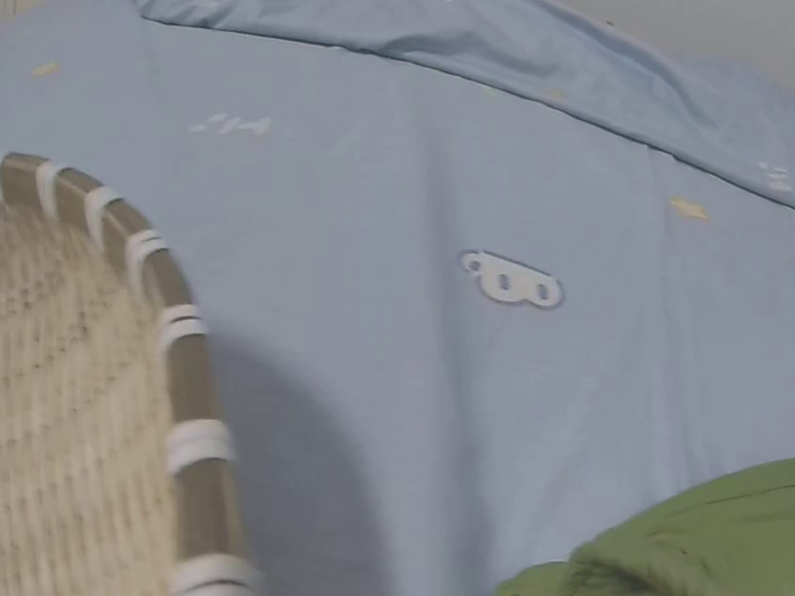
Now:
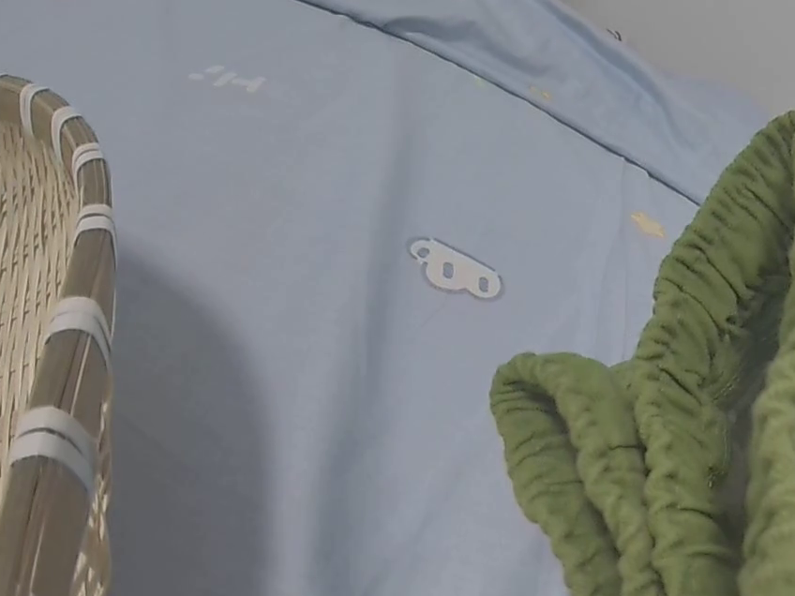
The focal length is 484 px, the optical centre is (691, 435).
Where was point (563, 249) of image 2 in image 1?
[613, 245]
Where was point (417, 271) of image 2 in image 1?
[473, 286]
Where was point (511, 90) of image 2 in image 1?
[521, 94]
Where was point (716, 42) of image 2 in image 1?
[705, 18]
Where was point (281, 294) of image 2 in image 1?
[337, 332]
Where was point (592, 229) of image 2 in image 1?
[636, 220]
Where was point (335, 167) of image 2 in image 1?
[364, 194]
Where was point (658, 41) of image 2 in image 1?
[646, 27]
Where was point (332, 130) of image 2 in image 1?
[353, 158]
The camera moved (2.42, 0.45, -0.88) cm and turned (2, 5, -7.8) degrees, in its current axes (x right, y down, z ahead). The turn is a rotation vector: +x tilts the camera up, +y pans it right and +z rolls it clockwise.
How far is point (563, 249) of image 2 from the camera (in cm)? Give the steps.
In image 1: (613, 245)
Lens distortion: too large to triangulate
Depth by eye: about 28.7 cm
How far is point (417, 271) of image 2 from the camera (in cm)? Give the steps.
In image 1: (473, 286)
Lens distortion: too large to triangulate
Depth by eye: about 20.6 cm
